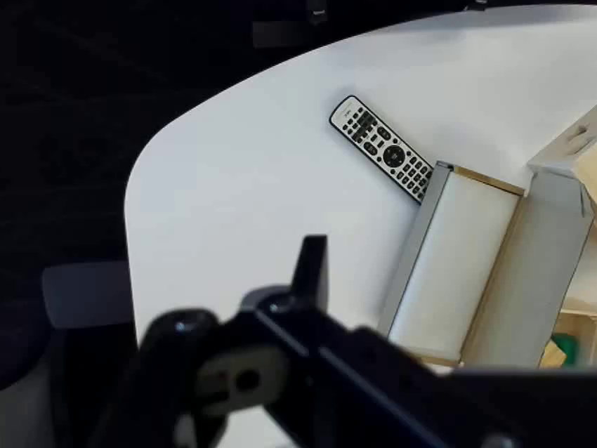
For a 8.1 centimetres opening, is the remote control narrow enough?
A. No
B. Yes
B.
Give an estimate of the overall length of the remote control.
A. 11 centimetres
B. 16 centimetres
B.
